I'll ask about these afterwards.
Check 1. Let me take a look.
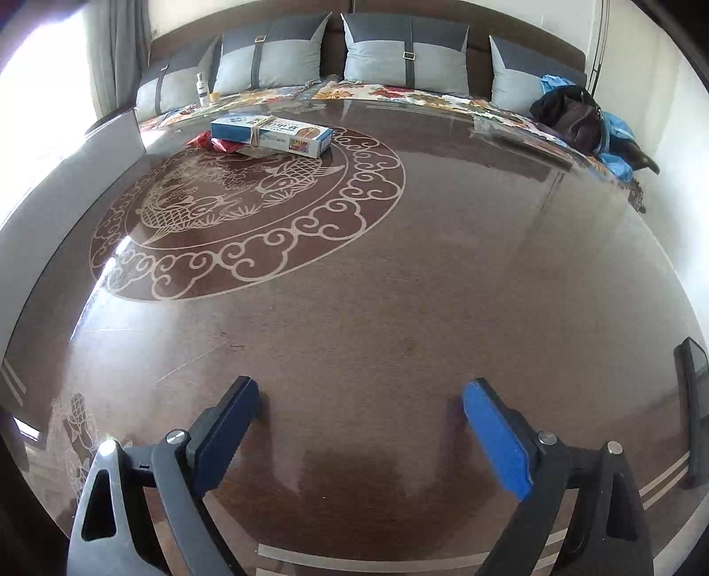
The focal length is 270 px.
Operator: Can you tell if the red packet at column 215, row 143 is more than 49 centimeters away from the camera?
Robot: No.
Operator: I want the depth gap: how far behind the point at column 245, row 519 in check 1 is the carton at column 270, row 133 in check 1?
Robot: That's about 15.4 centimeters.
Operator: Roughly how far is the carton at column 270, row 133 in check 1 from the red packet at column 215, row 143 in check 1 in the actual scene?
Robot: Around 8.3 centimeters.
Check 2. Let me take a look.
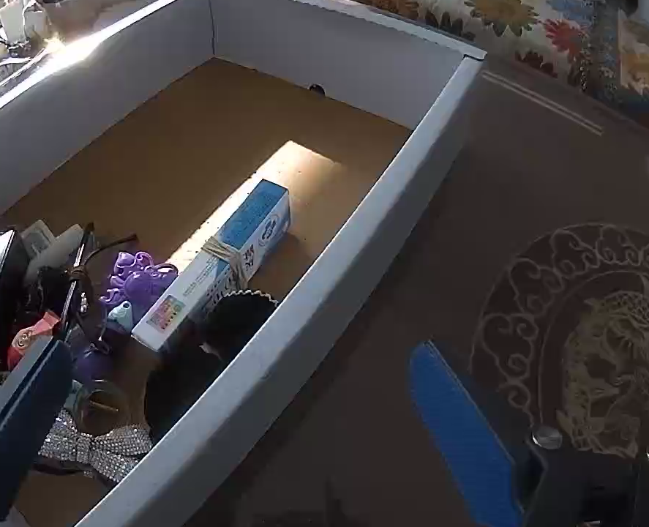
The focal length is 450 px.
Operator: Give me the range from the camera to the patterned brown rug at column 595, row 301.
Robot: Estimated at 32.1 centimeters.
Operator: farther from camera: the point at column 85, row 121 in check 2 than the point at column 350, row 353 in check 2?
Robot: Yes.
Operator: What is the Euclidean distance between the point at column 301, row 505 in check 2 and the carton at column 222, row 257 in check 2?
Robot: Around 15.9 centimeters, point to point.
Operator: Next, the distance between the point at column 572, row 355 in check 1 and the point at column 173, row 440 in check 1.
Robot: My estimate is 20.3 centimeters.
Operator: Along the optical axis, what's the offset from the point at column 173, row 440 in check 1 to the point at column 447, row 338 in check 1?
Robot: The point at column 447, row 338 in check 1 is 7.3 centimeters farther back.
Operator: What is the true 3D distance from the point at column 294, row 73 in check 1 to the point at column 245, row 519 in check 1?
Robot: It comes to 135.5 centimeters.
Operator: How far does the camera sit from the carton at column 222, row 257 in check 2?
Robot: Close to 27.2 centimeters.
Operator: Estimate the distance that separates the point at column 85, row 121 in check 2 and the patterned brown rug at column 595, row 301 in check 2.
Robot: Around 48.1 centimeters, point to point.
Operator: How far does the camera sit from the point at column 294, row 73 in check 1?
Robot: The camera is 84.7 centimeters from the point at column 294, row 73 in check 1.
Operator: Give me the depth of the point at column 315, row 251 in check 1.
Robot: About 17.1 centimeters from the camera.
